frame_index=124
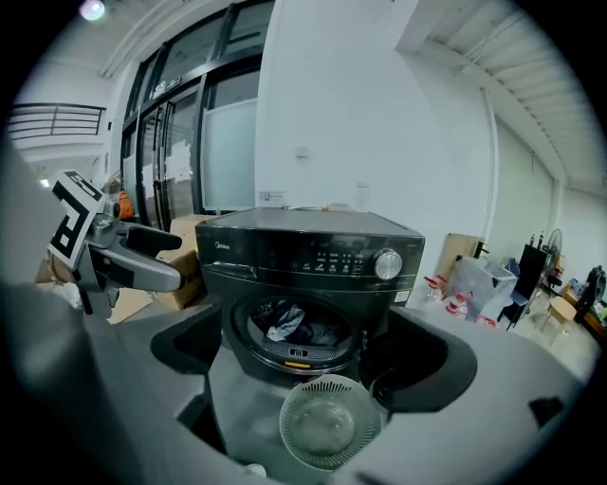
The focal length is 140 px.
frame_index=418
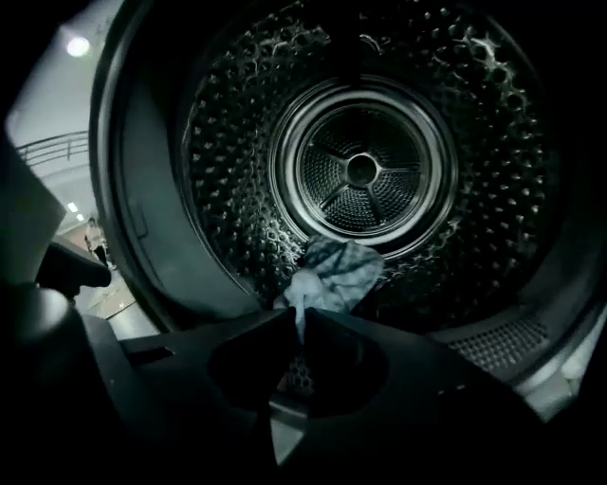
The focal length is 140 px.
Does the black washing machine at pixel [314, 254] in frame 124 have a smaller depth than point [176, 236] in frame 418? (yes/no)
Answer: No.
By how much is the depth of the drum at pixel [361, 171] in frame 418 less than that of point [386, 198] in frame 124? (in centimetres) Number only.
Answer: 57.7
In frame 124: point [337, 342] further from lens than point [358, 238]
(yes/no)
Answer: Yes.
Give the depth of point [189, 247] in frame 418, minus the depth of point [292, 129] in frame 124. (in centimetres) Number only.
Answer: -78.9
